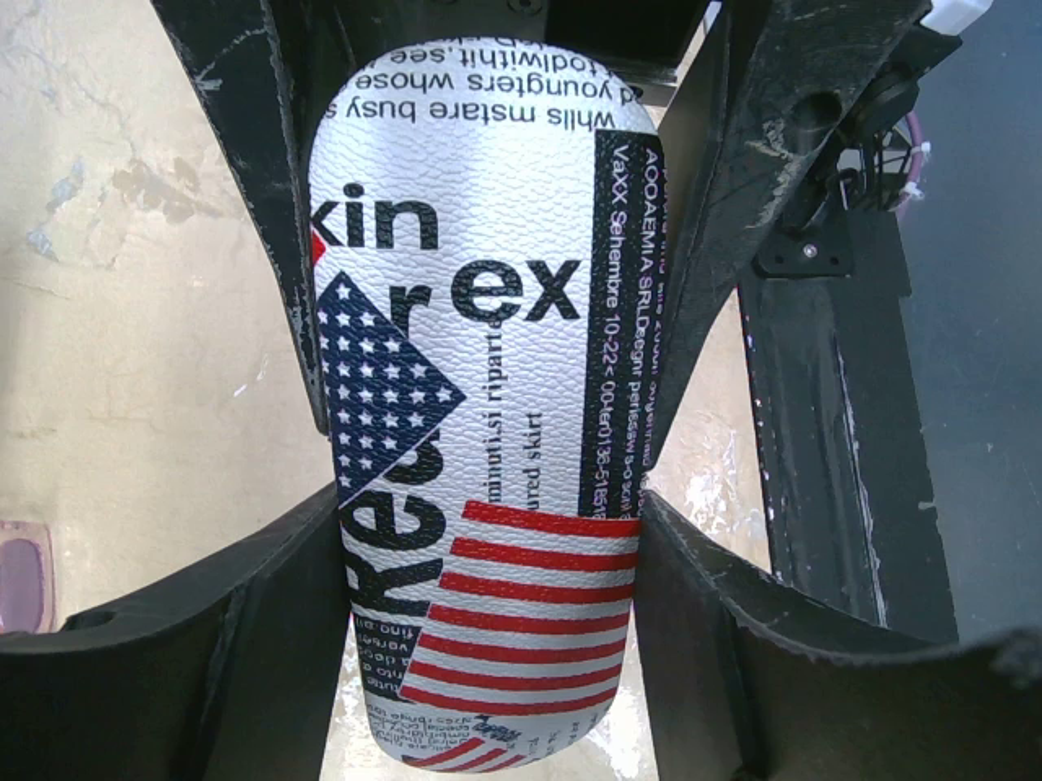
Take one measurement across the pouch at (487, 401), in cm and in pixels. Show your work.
True size ≈ 5.9 cm
Edge pixels: (328, 401), (655, 401)
Apparent size = 655 − 328 = 327 px
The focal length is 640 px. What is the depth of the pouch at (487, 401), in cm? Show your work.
Depth = focal length × true size / apparent size = 640 × 5.9 / 327 = 11.5 cm
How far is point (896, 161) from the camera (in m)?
0.460
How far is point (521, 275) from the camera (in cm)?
10.3
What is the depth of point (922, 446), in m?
0.413
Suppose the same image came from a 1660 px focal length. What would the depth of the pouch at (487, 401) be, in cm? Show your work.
Depth = focal length × true size / apparent size = 1660 × 5.9 / 327 = 30.0 cm
